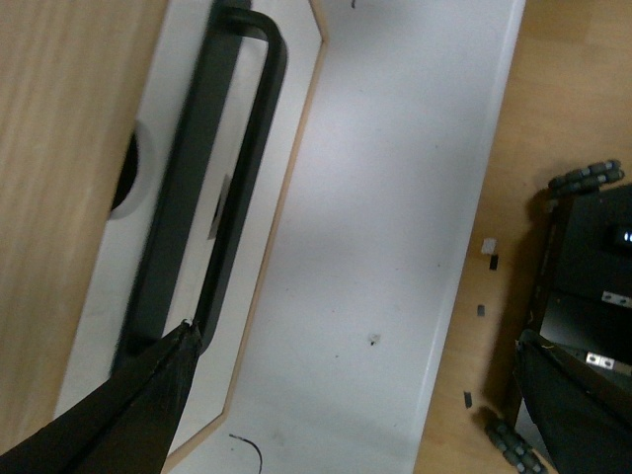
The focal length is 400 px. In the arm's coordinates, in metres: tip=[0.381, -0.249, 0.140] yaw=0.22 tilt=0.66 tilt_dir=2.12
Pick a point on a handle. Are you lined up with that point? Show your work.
Handle: pixel (249, 24)
Spot straight below the gripper: (389, 296)
Offset right in the image ≈ -0.056 m
Offset up in the image ≈ 0.127 m
Image right, in the arm's axes = (cos(yaw), sin(yaw)) = (cos(0.22), sin(0.22)) = (0.976, 0.218)
Image up, in the arm's axes = (-sin(yaw), cos(yaw)) = (-0.218, 0.976)
Move = offset right × image right + offset up × image up = -0.056 × (0.976, 0.218) + 0.127 × (-0.218, 0.976) = (-0.082, 0.112) m
Goal = tip + move = (0.381, -0.249) + (-0.082, 0.112) = (0.299, -0.137) m
Length of the move = √((-0.082)² + 0.112²) = 0.139 m
Lined up (within 0.02 m)? 0.139 ≥ 0.02, so no
